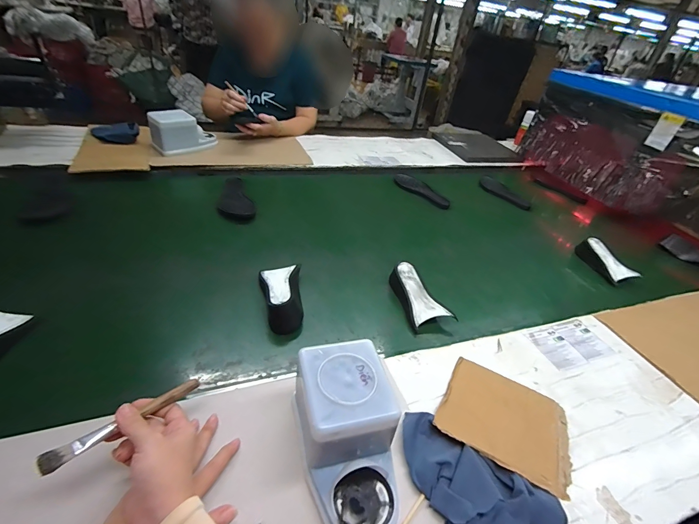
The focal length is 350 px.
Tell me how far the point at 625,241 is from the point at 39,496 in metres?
1.465

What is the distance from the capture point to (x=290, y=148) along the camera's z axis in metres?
1.240

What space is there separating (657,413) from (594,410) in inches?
4.14

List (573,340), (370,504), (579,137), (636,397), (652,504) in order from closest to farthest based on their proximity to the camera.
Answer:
(370,504) → (652,504) → (636,397) → (573,340) → (579,137)

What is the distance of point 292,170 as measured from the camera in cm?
113.5

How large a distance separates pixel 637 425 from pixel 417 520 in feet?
1.231

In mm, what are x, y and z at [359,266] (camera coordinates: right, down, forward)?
(23, 10, 759)

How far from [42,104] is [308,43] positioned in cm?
97.8

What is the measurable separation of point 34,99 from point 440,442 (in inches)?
50.82

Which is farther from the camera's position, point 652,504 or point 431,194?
point 431,194

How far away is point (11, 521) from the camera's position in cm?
33.1

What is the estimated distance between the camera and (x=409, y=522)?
14.59 inches

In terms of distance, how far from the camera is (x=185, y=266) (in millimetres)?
744

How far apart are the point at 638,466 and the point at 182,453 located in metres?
0.560

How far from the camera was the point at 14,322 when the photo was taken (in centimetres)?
51.3

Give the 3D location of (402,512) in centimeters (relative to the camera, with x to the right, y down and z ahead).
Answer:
(5.7, 27.1, 37.4)

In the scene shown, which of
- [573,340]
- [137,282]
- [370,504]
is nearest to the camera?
[370,504]

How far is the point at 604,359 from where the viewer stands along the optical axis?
1.985 ft

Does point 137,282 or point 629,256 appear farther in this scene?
point 629,256

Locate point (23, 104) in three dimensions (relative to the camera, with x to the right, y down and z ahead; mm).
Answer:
(-887, -428, 938)

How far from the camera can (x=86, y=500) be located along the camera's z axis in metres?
0.353

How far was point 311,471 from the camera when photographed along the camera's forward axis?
380mm

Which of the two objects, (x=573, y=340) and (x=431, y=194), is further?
(x=431, y=194)
